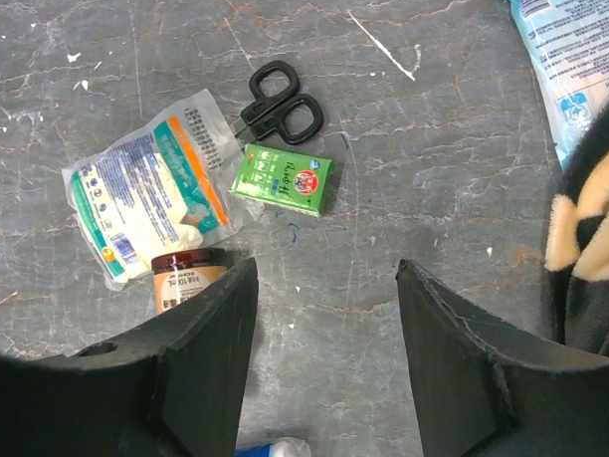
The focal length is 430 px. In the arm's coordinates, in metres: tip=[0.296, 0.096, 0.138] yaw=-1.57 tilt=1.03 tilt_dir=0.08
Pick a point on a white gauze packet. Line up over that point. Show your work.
White gauze packet: at (155, 207)
Where the gripper would land: (356, 273)
Gap right in the picture ≈ -0.132 m
Gap up in the picture ≈ 0.043 m
Picture right, in the arm's axes = (cos(yaw), sin(yaw)) = (cos(-1.57), sin(-1.57)) = (0.001, -1.000)
Picture up, in the arm's axes = (-sin(yaw), cos(yaw)) = (1.000, 0.001)
Move = gap right · picture right + gap up · picture up = -0.132 · (0.001, -1.000) + 0.043 · (1.000, 0.001) = (0.043, 0.132) m
Target = tip + move = (0.296, 0.096) + (0.043, 0.132) = (0.339, 0.228) m
Distance to move = √(0.043² + 0.132²) = 0.139 m
Lined up before the move (within 0.02 m)? 0.139 ≥ 0.02, so no
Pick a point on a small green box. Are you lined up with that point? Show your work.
Small green box: at (282, 177)
Where the gripper would land: (356, 273)
Gap right in the picture ≈ -0.045 m
Gap up in the picture ≈ 0.059 m
Picture right, in the arm's axes = (cos(yaw), sin(yaw)) = (cos(-1.57), sin(-1.57)) = (0.001, -1.000)
Picture up, in the arm's axes = (-sin(yaw), cos(yaw)) = (1.000, 0.001)
Move = gap right · picture right + gap up · picture up = -0.045 · (0.001, -1.000) + 0.059 · (1.000, 0.001) = (0.059, 0.045) m
Target = tip + move = (0.296, 0.096) + (0.059, 0.045) = (0.355, 0.141) m
Distance to move = √(0.059² + 0.045²) = 0.074 m
Lined up (within 0.02 m)? 0.074 ≥ 0.02, so no
